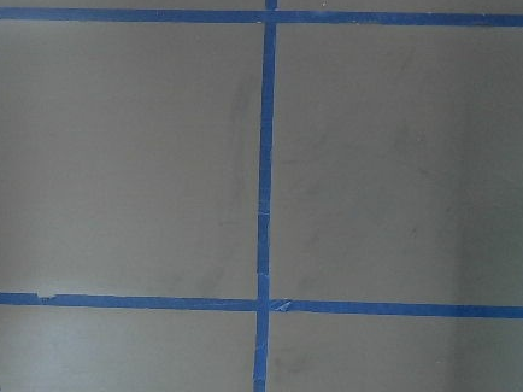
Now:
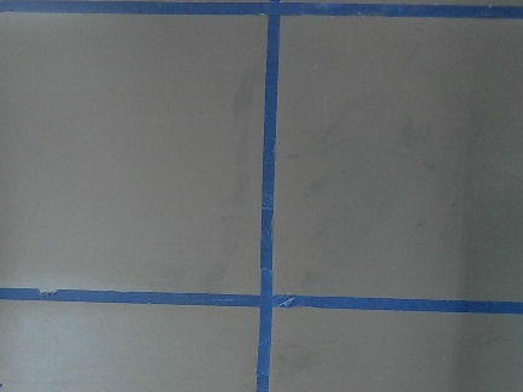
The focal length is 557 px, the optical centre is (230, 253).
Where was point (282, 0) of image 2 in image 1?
[278, 8]
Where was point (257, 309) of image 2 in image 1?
[254, 313]
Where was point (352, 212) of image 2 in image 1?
[348, 218]
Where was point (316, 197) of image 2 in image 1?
[312, 202]
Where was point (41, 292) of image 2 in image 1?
[40, 297]
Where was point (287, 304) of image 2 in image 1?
[283, 309]
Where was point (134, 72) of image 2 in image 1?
[132, 80]
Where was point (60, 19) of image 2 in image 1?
[59, 27]
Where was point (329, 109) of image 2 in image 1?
[325, 115]
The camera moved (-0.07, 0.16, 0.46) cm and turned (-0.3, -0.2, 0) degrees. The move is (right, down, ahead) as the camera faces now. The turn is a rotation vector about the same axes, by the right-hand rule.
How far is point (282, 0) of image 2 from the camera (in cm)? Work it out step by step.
In image 1: (278, 8)
Lens distortion: small
With the camera's turn undone = (278, 8) rotated by (0.3, 0.2, 0) degrees = (280, 4)
Disparity in y = 4 - 0 = 4 px, too small to triangulate
Estimated depth ~ 45.4 cm
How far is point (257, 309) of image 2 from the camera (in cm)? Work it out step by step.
In image 1: (254, 313)
Lens distortion: small
With the camera's turn undone = (254, 313) rotated by (0.3, 0.2, 0) degrees = (256, 310)
Disparity in x = 256 - 257 = -1 px, too small to triangulate
Estimated depth ~ 46.6 cm
